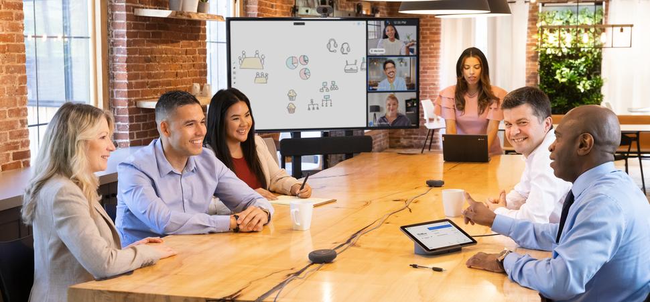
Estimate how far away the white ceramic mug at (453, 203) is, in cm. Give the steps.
Endpoints: (453, 188), (453, 217)
Physical span: about 11.7 cm
Span in pixels = 217 - 188 = 29 px
Focal length: about 740 px
Distance from the camera = focal length * physical span / span in pixels = 740 * 11.7 / 29 = 298.6 cm
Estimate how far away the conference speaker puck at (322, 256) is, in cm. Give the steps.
Endpoints: (308, 257), (337, 255)
Physical span: about 9.1 cm
Span in pixels = sqrt((337 - 308)^2 + (257 - 255)^2) = 29 px
Distance from the camera = focal length * physical span / span in pixels = 740 * 9.1 / 29 = 232.2 cm
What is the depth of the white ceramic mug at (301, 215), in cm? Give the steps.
Endpoints: (301, 200), (301, 230)
Physical span: about 11.5 cm
Span in pixels = 230 - 200 = 30 px
Distance from the camera = focal length * physical span / span in pixels = 740 * 11.5 / 30 = 283.7 cm
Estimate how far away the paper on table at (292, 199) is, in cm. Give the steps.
Endpoints: (274, 200), (333, 202)
Physical span: about 27.5 cm
Span in pixels = sqrt((333 - 274)^2 + (202 - 200)^2) = 59 px
Distance from the camera = focal length * physical span / span in pixels = 740 * 27.5 / 59 = 344.9 cm
